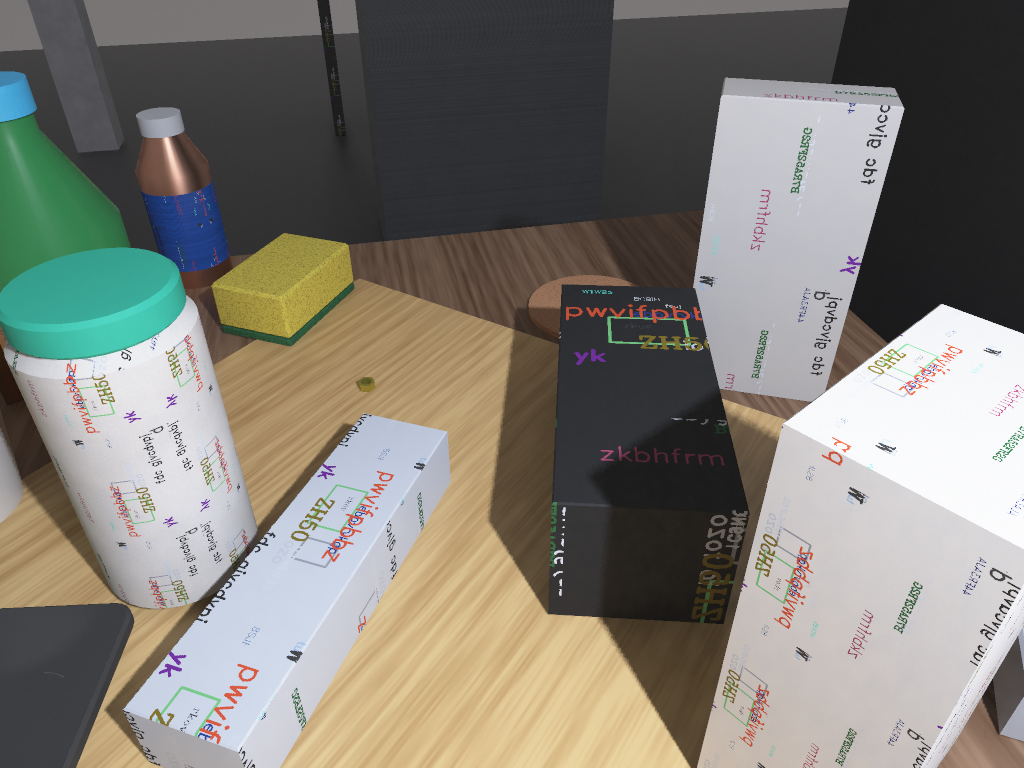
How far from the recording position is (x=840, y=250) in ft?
1.419

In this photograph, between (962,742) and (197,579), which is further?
(197,579)

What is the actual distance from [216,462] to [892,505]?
0.872 feet

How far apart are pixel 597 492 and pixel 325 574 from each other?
12.0 cm

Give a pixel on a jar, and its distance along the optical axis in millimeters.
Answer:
[132, 420], 298 millimeters

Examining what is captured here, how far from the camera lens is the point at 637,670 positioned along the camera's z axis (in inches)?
13.21

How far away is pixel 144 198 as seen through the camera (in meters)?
0.582

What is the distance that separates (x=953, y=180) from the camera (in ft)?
1.897

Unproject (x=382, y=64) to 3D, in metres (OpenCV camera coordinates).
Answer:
(-0.286, -0.705, 1.730)

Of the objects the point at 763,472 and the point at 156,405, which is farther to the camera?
the point at 763,472

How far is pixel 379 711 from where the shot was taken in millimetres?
321

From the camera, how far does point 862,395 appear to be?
20.7 centimetres

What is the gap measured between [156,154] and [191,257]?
7.9cm

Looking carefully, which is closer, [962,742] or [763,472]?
[962,742]

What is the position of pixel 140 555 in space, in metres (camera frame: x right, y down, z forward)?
(-0.159, 0.073, 0.336)

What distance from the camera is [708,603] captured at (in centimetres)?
34.6

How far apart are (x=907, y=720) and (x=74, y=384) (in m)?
0.287

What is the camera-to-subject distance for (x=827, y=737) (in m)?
0.234
